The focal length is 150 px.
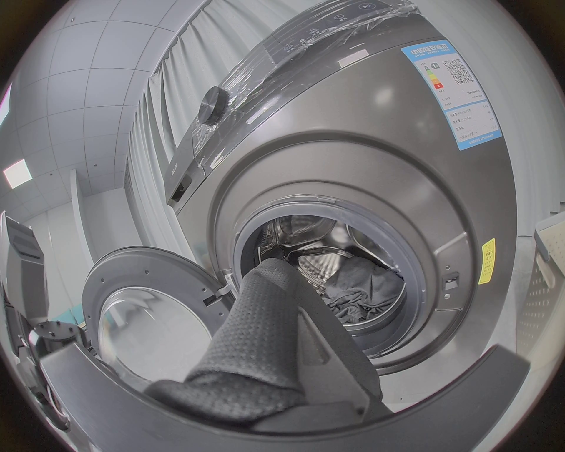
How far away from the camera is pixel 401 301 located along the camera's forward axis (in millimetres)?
207

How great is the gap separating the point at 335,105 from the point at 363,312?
0.369 meters

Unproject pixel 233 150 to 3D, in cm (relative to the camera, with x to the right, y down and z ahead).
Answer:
(-6.9, -10.5, 19.5)

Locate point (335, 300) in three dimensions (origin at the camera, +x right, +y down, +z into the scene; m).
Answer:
(0.137, 0.197, 0.364)

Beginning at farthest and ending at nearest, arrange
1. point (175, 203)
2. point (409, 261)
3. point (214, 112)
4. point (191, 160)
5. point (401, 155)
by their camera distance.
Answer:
1. point (175, 203)
2. point (191, 160)
3. point (214, 112)
4. point (409, 261)
5. point (401, 155)

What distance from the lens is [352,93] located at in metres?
0.109

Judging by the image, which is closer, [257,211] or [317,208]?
[317,208]

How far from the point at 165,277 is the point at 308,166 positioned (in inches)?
13.30

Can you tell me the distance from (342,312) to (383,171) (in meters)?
0.331

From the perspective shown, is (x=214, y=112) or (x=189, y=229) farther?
(x=189, y=229)

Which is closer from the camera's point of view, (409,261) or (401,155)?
(401,155)

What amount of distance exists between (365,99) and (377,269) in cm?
33.7

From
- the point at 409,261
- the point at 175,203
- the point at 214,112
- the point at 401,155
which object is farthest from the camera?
the point at 175,203

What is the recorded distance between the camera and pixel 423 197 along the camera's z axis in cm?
11.2

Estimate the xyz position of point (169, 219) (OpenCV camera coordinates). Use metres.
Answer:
(-1.016, -0.056, 1.175)

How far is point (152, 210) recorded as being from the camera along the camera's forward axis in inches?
51.92

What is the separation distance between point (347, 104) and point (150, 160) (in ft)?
5.424

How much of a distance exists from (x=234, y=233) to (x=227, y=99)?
215 millimetres

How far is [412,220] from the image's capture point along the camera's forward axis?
12.5cm

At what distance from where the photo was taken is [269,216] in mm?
209

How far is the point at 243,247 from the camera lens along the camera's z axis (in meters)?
0.256

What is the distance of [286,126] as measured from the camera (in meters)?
0.152

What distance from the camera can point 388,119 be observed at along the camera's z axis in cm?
10.3
